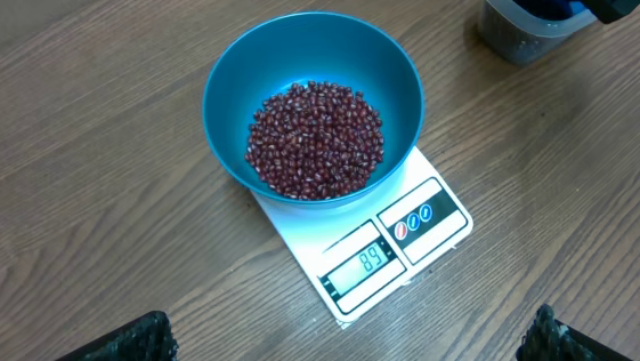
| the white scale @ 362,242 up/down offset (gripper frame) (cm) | down 10.4 |
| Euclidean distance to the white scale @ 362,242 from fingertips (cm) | 23.2 |
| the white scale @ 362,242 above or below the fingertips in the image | above |
